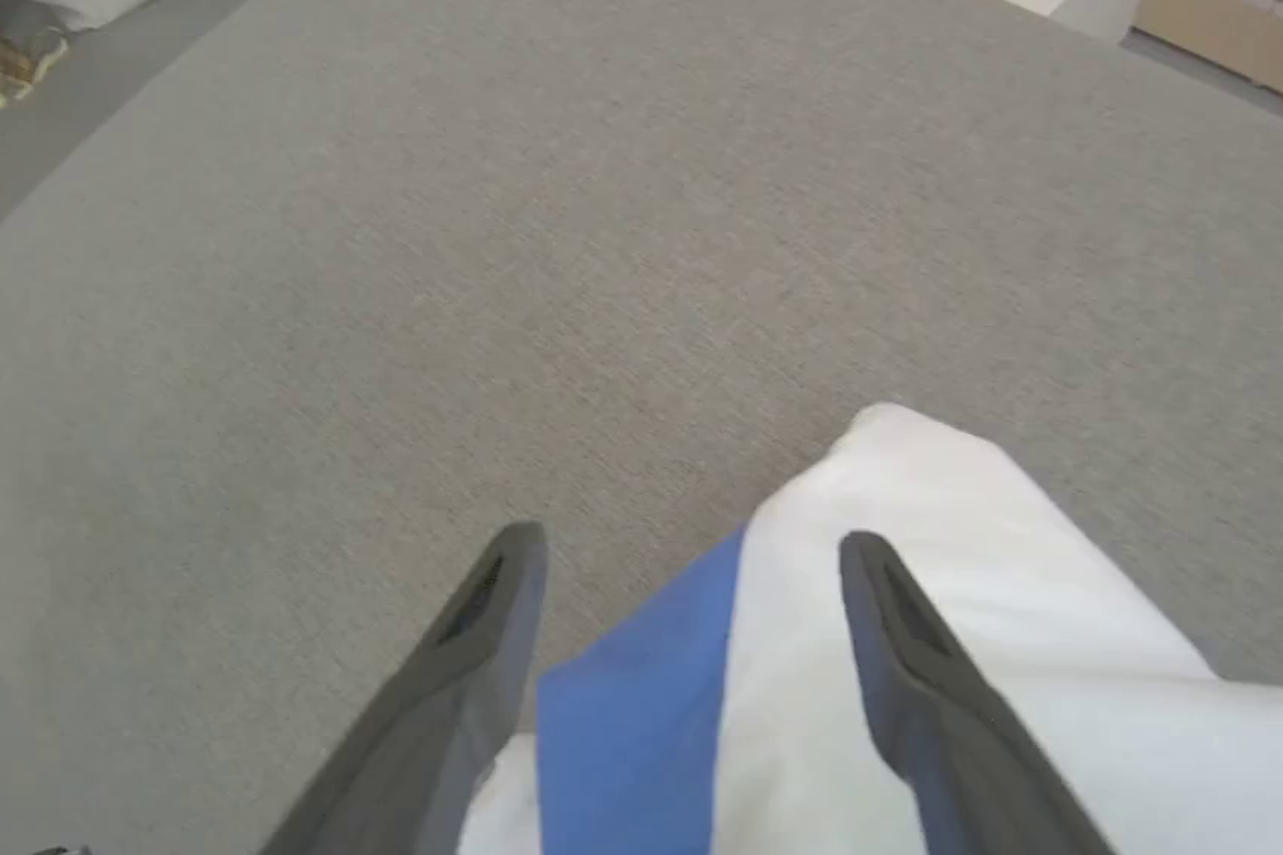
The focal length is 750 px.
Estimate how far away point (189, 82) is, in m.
0.390
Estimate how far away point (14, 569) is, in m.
0.303
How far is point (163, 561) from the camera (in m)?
0.277
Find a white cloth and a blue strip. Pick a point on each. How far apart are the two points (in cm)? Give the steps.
White cloth: pixel (1276, 834), depth ≈ 14.3 cm
Blue strip: pixel (633, 698), depth ≈ 16.8 cm
Difference in the image plane ≈ 12.9 cm
Depth difference = 16.8 − 14.3 = 2.5 cm
Total distance = √(difference in the image plane² + depth difference²) = √(12.9² + 2.5²) = 13.1 cm
